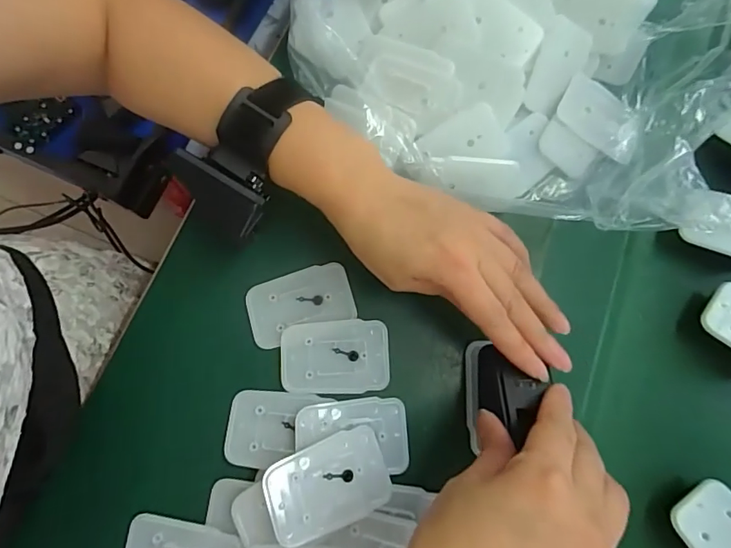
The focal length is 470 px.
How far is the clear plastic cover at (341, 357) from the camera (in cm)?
30.9
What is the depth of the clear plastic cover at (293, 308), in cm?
32.0
